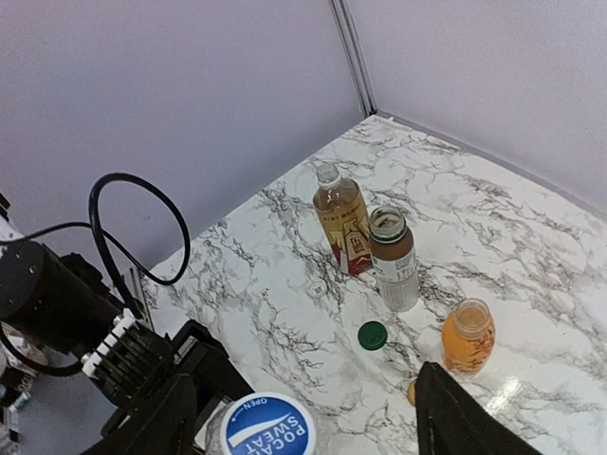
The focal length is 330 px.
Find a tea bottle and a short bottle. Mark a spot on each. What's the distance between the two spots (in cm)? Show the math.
Tea bottle: pixel (343, 222), depth ~ 42.2 cm
Short bottle: pixel (392, 257), depth ~ 34.4 cm
Difference in the image plane ~ 5.7 cm
Depth difference = 42.2 - 34.4 = 7.8 cm
Straight-line distance = sqrt(difference in the image plane**2 + depth difference**2) = sqrt(5.7**2 + 7.8**2) = 9.7 cm
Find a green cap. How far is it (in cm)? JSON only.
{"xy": [371, 335], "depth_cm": 41.5}
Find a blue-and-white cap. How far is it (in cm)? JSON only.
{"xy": [268, 428], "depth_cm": 8.2}
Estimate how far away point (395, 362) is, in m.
0.384
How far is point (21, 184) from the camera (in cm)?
48.7
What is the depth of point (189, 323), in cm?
20.2
